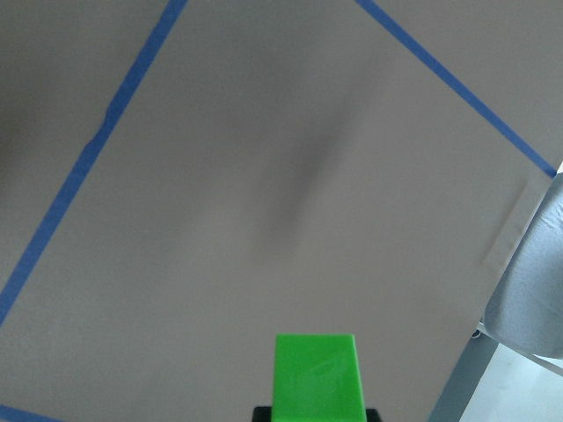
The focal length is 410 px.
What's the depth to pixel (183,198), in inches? Close to 12.1 in.
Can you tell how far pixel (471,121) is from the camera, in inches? Maybe 15.4 in.
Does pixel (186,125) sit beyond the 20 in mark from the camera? no
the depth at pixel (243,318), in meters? 0.342 m from the camera.
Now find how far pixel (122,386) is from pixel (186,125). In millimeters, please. 206 mm or so.
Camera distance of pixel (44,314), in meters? It's 0.286 m away.
